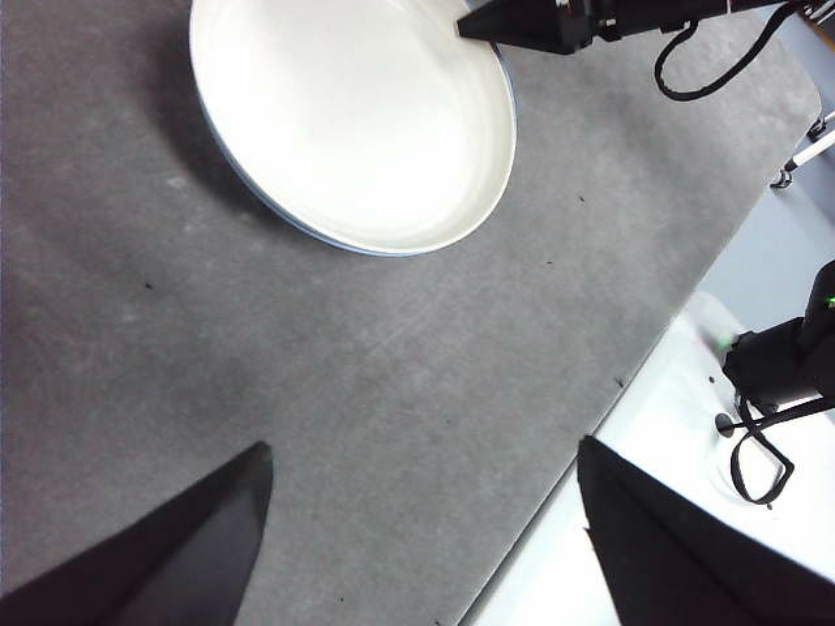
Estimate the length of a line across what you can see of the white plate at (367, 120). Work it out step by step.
Actual size ≈ 20.9 cm
Opposite edges: (213, 127), (514, 127)
Apparent size = 514 - 213 = 301 px
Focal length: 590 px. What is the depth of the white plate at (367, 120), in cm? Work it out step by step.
Distance from the camera = focal length × actual size / apparent size = 590 × 20.9 / 301 = 41.0 cm
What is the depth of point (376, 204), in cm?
39.6
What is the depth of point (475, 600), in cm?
34.3
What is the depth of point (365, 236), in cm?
38.0
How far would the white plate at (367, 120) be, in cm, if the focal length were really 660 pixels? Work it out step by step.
Distance from the camera = focal length × actual size / apparent size = 660 × 20.9 / 301 = 45.8 cm
